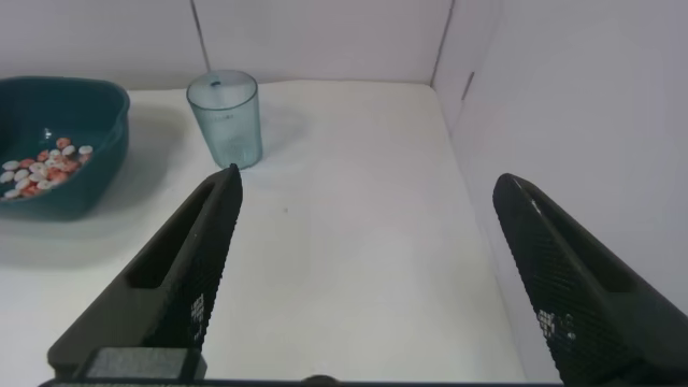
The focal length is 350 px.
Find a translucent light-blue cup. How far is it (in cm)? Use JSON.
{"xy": [223, 90], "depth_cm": 46.7}
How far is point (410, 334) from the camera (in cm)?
35.2
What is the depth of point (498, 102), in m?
0.399
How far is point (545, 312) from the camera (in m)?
0.094
